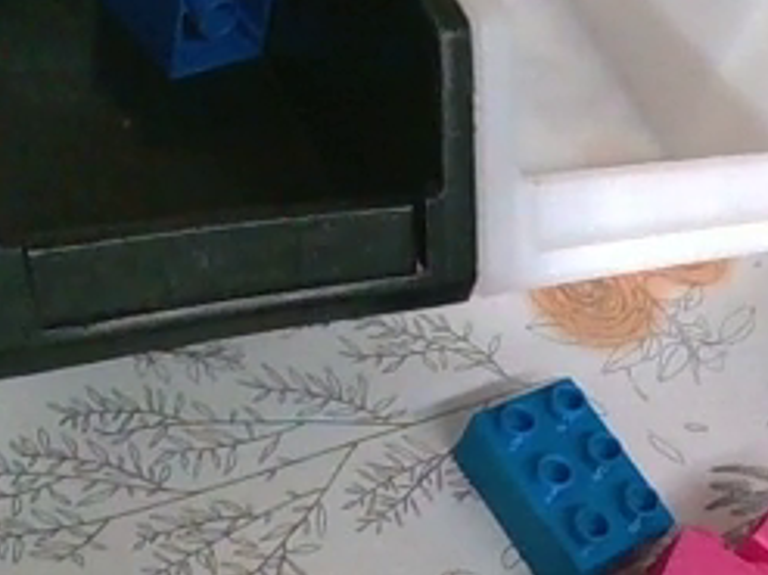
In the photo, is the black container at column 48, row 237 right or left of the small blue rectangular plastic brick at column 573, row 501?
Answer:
left
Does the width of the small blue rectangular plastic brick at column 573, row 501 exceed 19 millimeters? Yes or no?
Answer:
yes
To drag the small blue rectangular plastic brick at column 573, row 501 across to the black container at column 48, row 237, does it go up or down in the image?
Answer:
up
